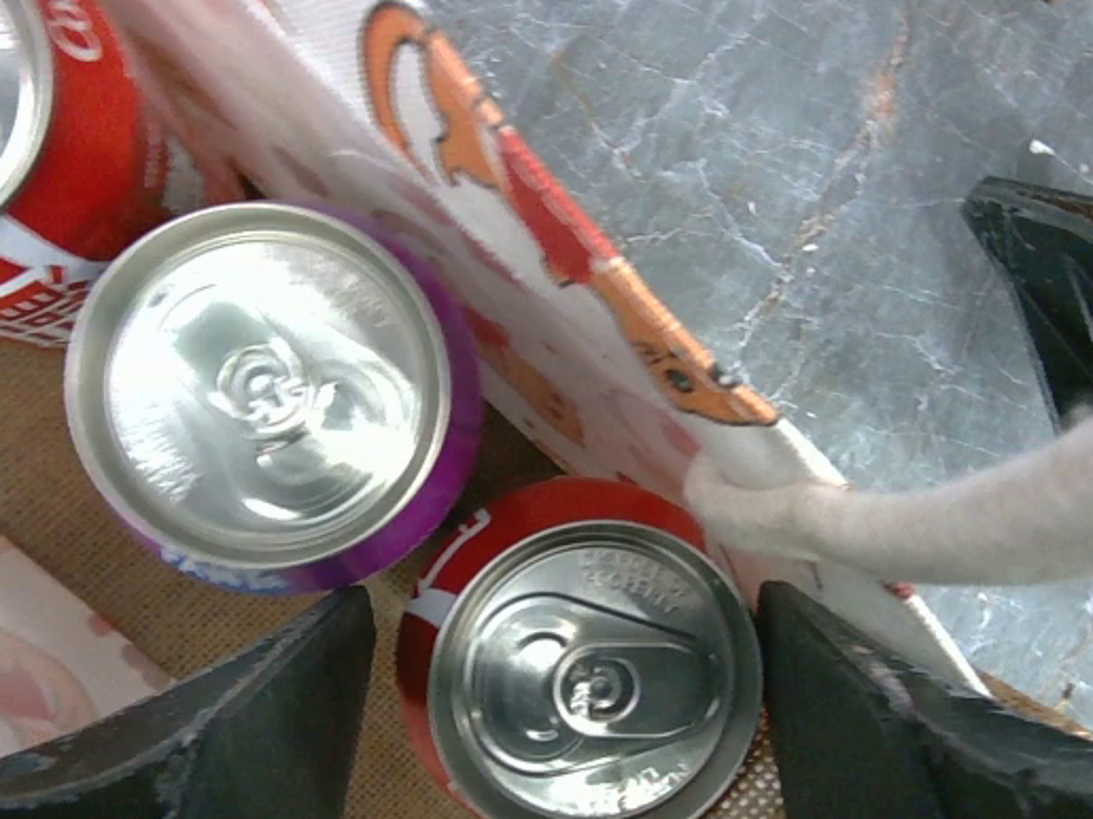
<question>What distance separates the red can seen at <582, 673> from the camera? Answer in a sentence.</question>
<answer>The red can seen at <582, 673> is at a depth of 4.8 inches.</answer>
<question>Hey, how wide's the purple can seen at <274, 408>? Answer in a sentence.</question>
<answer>The physical width of the purple can seen at <274, 408> comes out to 2.3 inches.</answer>
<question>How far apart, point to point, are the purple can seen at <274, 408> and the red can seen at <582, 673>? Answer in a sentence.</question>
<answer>The red can seen at <582, 673> lies at a distance from the purple can seen at <274, 408> of about 2.3 inches.</answer>
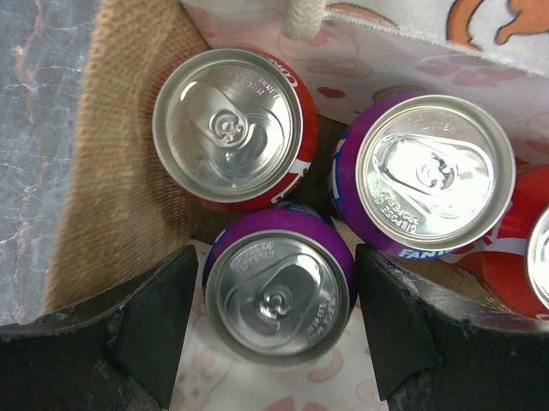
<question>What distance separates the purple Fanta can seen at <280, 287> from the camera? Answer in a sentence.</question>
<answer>The purple Fanta can seen at <280, 287> is at a depth of 4.7 inches.</answer>
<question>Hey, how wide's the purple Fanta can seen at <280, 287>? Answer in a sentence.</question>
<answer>The physical width of the purple Fanta can seen at <280, 287> comes out to 2.2 inches.</answer>
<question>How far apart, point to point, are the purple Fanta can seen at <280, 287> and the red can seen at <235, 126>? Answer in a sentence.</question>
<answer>The red can seen at <235, 126> lies at a distance from the purple Fanta can seen at <280, 287> of about 2.3 inches.</answer>
